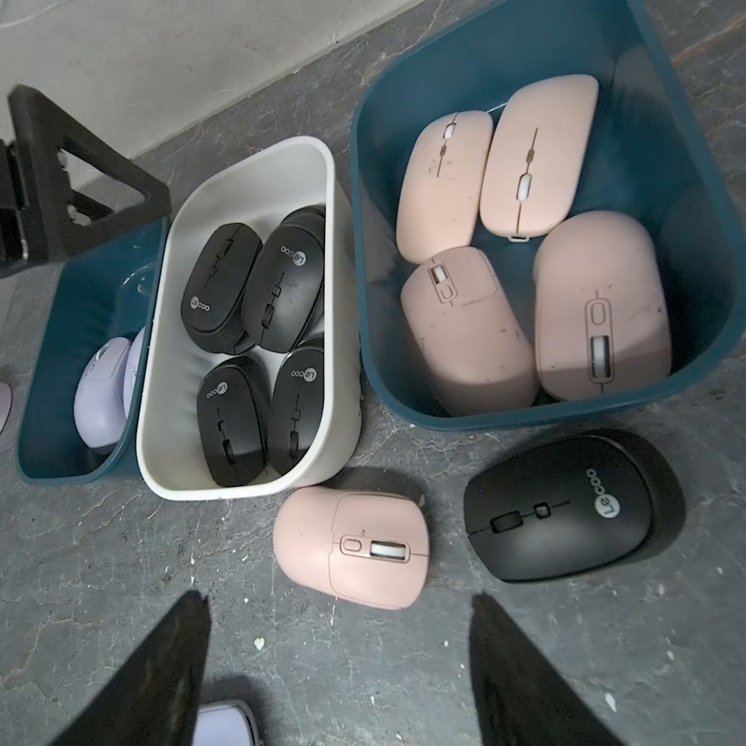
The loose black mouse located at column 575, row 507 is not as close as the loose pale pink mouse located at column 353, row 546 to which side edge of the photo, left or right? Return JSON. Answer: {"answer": "left"}
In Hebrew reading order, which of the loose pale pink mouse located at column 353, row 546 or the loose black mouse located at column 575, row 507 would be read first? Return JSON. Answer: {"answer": "the loose black mouse"}
